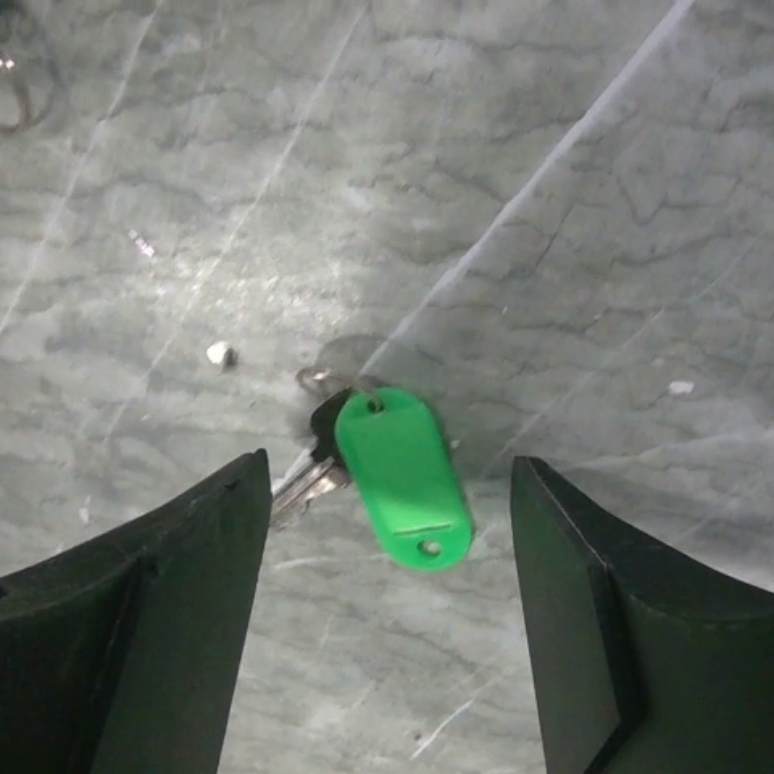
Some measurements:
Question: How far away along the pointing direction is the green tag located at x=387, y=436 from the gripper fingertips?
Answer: 7mm

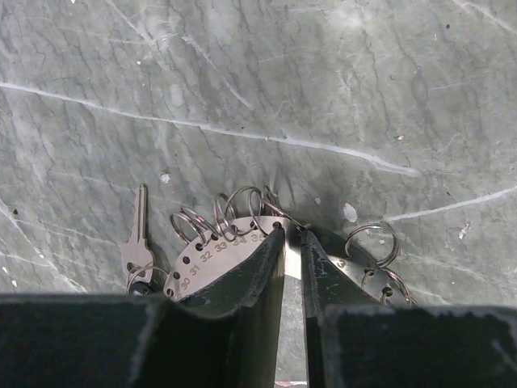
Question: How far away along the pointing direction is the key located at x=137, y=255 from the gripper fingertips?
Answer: 13mm

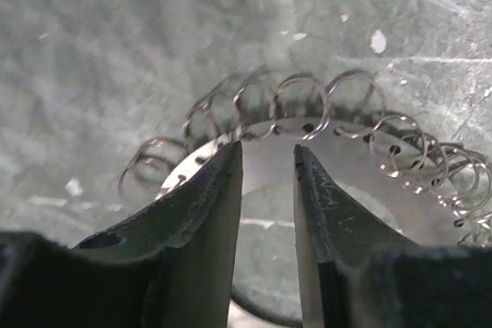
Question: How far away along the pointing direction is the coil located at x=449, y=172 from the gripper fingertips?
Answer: 17mm

